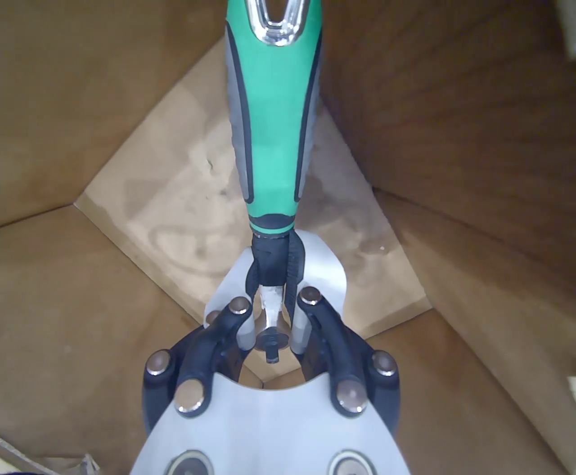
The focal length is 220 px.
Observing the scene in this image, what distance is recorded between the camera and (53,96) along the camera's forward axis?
83 mm

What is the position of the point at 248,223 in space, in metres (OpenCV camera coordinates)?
(-0.030, -0.010, 0.187)

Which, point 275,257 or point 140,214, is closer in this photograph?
point 275,257

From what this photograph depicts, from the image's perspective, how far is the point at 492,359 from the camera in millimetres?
131

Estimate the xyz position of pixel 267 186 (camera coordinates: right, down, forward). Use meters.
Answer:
(-0.006, -0.018, 0.080)

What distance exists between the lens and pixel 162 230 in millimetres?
193

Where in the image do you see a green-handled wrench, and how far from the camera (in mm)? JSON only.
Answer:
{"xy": [272, 134], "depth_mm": 66}

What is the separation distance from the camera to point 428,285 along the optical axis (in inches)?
7.19

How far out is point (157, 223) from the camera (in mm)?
191

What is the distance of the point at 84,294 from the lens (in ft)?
0.51

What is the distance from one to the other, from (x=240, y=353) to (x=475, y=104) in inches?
4.21

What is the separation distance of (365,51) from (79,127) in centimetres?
14.9

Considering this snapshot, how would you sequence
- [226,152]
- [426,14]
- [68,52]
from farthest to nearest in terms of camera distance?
[226,152] → [68,52] → [426,14]

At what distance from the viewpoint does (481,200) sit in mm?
66

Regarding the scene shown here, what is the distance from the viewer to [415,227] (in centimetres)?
13.6

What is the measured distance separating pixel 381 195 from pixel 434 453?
18.0cm

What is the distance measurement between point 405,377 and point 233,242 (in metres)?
0.19

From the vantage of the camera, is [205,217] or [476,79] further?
[205,217]
